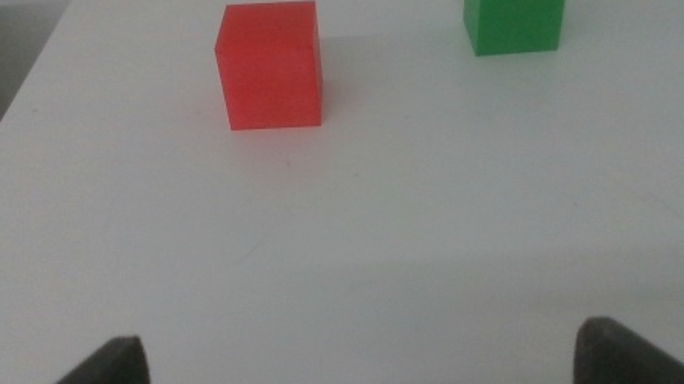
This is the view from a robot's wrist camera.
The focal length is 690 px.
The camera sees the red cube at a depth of 35.1 cm.
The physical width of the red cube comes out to 5.2 cm.
